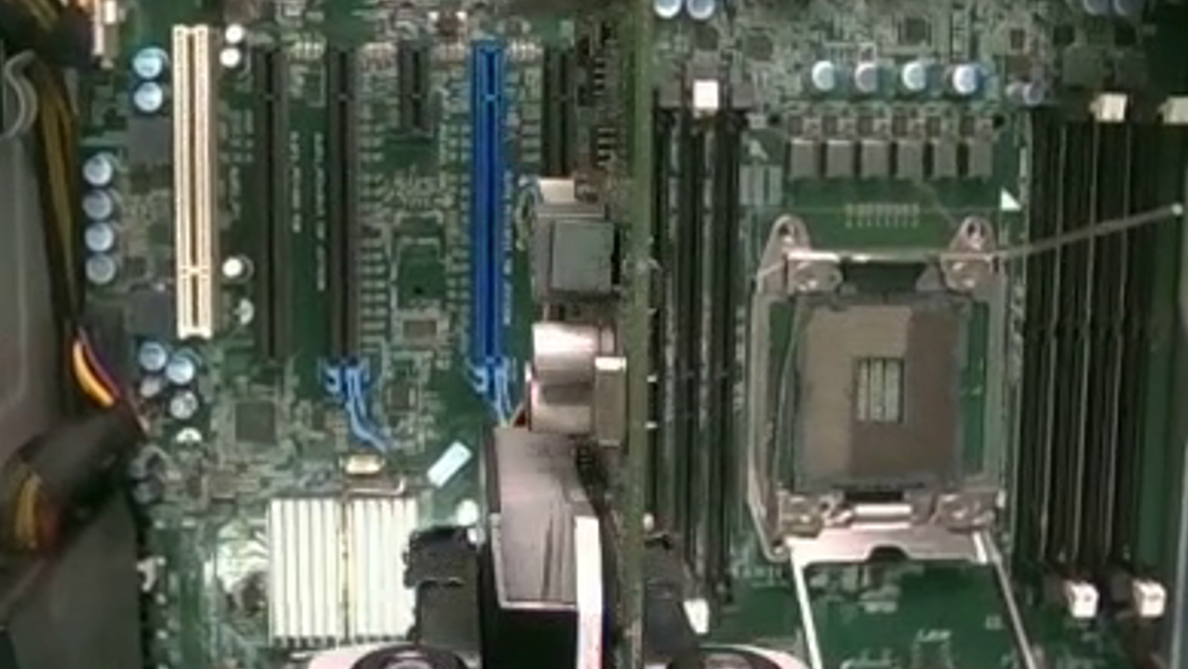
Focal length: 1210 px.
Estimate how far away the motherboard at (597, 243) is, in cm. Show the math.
Actual size ≈ 31.2 cm
Edge pixels: (83, 217), (1163, 272)
Size in pixels = √((1163 - 83)² + (272 - 217)²) = 1081 px
Distance = focal length × actual size / size in pixels = 1210 × 31.2 / 1081 = 34.9 cm
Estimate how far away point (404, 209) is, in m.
0.34
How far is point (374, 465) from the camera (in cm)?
34.6
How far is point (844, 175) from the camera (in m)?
0.34
